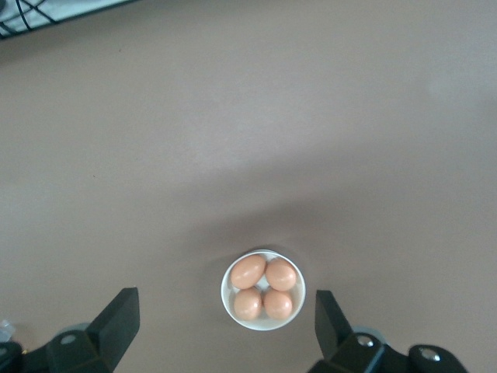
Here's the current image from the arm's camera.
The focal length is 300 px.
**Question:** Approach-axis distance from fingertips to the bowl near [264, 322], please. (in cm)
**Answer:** The remaining forward travel before the fingers are even with the bowl near [264, 322] is 25.6 cm.

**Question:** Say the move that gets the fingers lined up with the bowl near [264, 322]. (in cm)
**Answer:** For a straight-on approach to the bowl near [264, 322], shift the end effector 3.4 cm to the right and 16.8 cm down.

